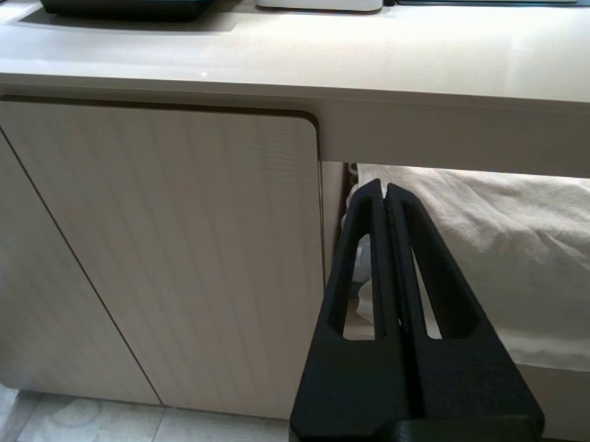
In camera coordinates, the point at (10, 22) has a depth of 68.9 centimeters.
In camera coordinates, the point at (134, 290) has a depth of 84.5 centimeters.
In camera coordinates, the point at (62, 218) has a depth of 73.3 centimeters.
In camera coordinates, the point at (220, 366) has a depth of 100.0 centimeters.
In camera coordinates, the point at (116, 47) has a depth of 61.2 centimeters.
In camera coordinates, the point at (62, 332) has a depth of 100.2 centimeters.
